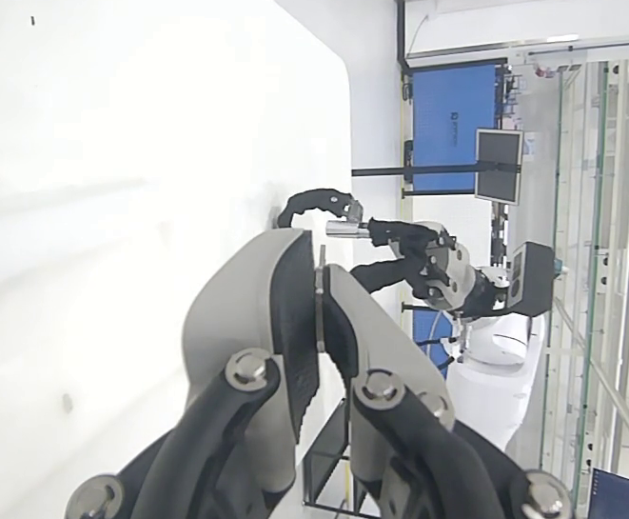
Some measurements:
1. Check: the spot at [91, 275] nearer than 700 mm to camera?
yes
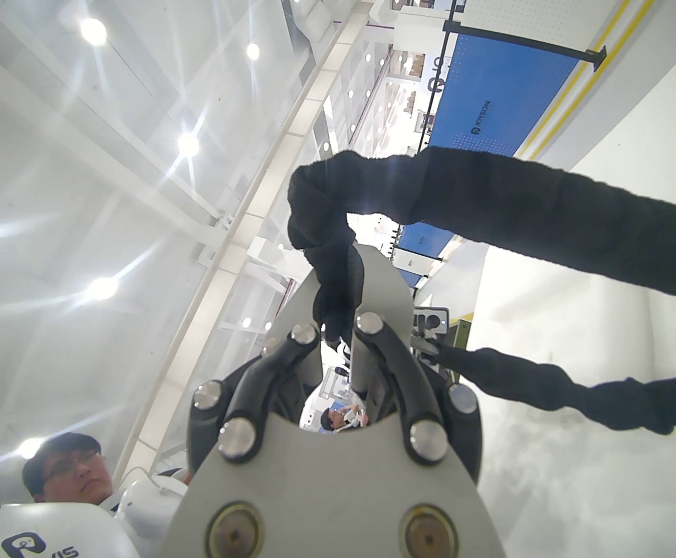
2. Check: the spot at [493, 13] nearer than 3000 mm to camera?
yes
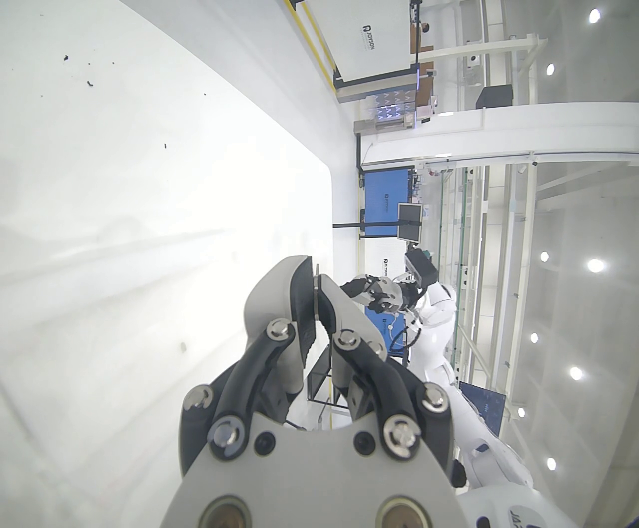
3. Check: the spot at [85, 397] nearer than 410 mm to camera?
yes
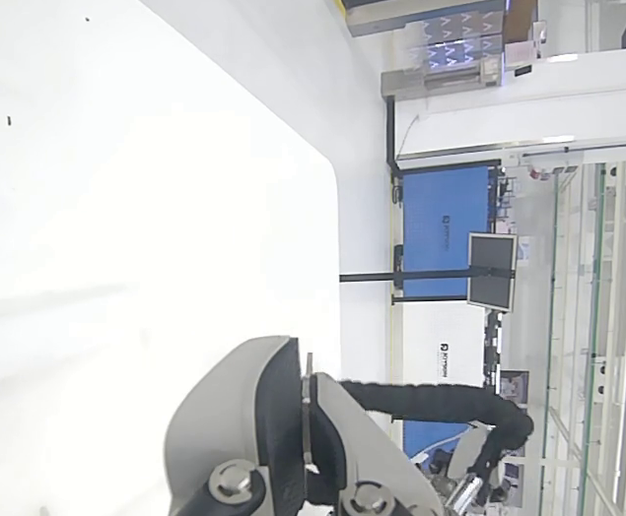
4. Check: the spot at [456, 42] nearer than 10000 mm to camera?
yes
